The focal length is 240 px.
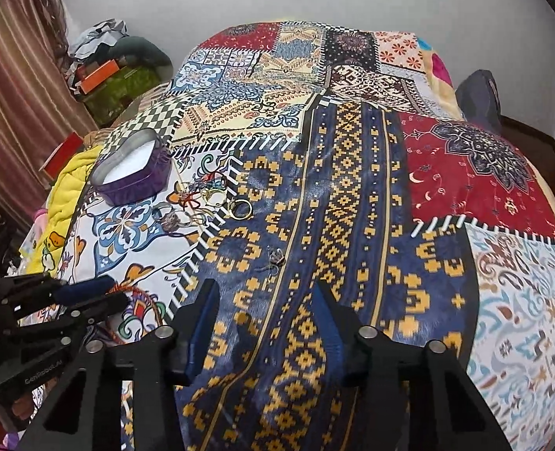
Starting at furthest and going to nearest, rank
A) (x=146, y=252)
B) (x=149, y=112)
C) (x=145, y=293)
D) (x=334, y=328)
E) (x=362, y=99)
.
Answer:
(x=362, y=99), (x=149, y=112), (x=146, y=252), (x=145, y=293), (x=334, y=328)

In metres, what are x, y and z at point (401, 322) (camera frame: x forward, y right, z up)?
(0.092, 0.057, -0.043)

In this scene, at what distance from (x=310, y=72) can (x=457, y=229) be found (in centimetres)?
52.1

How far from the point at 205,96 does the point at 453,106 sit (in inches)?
21.29

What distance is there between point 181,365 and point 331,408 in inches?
2.95

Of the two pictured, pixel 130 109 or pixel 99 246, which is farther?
pixel 130 109

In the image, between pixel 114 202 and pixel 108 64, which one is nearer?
pixel 114 202

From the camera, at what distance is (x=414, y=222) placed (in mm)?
140

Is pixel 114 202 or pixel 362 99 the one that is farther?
pixel 362 99

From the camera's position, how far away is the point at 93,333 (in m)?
0.136

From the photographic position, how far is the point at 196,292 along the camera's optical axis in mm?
159

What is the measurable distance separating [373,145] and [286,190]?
88 mm

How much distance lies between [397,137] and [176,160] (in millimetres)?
239

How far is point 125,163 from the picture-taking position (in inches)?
9.38

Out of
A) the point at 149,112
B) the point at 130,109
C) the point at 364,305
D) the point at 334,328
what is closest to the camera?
the point at 334,328

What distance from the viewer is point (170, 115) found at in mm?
292

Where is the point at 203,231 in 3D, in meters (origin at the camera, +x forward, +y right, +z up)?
(0.191, -0.060, -0.005)

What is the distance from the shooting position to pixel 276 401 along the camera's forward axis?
3.92 inches

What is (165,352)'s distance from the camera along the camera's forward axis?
0.064 metres

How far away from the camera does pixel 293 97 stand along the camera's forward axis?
261mm

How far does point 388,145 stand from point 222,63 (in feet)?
1.850

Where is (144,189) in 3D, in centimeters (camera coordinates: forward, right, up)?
(21.9, -13.6, 3.8)

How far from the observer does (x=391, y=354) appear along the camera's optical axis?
6.3 cm
